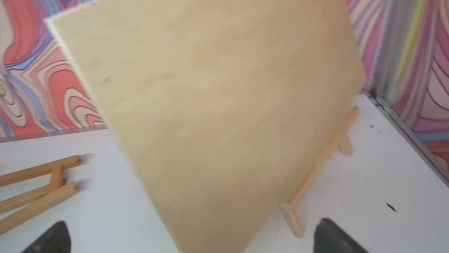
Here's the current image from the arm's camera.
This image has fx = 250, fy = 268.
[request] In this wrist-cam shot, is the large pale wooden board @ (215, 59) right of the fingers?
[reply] Yep.
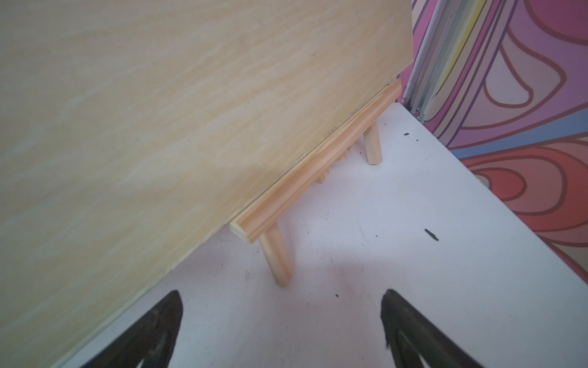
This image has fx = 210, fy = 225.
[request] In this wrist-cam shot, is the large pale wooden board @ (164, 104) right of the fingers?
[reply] Nope.
